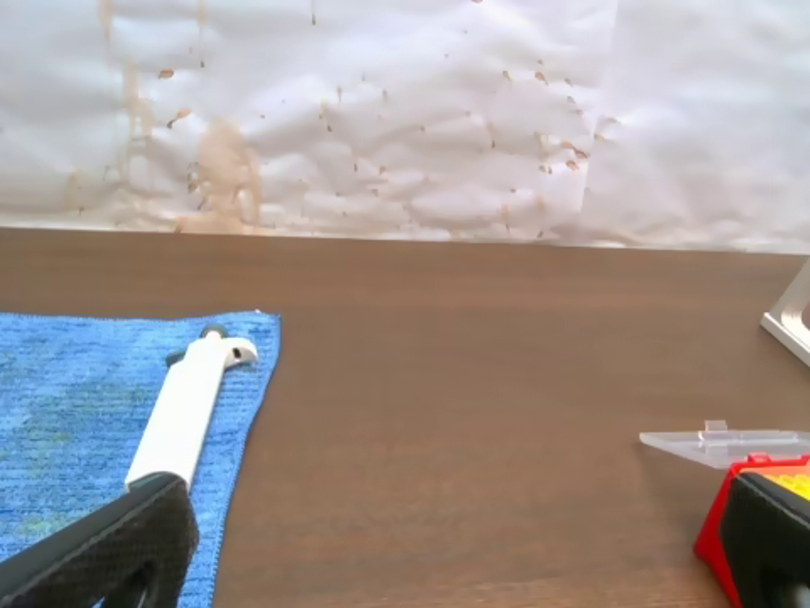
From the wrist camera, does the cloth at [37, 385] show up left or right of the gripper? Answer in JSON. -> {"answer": "left"}
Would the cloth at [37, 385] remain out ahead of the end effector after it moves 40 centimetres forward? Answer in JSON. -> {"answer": false}
